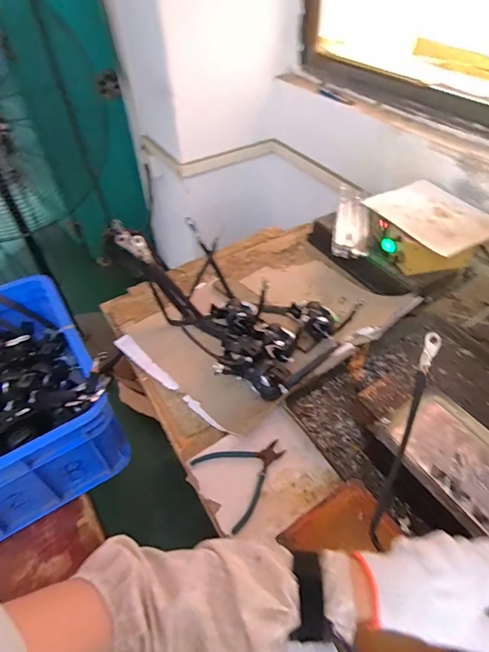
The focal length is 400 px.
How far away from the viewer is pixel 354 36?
118.5 centimetres

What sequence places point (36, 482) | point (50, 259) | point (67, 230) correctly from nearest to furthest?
point (36, 482) → point (50, 259) → point (67, 230)

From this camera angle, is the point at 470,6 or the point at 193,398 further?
the point at 470,6

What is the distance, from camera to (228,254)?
107.6 centimetres

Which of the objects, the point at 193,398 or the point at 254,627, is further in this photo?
the point at 193,398

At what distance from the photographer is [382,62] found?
117.0cm

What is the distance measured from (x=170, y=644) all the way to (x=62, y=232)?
80.61 inches

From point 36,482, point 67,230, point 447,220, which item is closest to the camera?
point 36,482

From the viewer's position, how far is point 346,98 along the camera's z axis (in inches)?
46.04

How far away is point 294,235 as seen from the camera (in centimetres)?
114.2

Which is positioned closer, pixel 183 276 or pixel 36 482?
pixel 36 482

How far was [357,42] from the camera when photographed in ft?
3.922

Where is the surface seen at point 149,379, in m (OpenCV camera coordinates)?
(-0.189, 0.107, 0.817)

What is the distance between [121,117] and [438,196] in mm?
1503

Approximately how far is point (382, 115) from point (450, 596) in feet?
3.684

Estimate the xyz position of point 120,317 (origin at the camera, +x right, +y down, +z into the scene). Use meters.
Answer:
(-0.286, -0.021, 0.942)

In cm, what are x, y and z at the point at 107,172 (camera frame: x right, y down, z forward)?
(-69.9, -78.7, 206.6)

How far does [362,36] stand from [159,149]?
0.789 meters

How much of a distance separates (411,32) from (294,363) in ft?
3.157

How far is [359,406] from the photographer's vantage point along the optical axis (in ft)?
2.223

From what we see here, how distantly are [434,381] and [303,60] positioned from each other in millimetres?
1124

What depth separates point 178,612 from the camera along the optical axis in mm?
299

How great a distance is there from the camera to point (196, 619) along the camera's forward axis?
30.1 centimetres
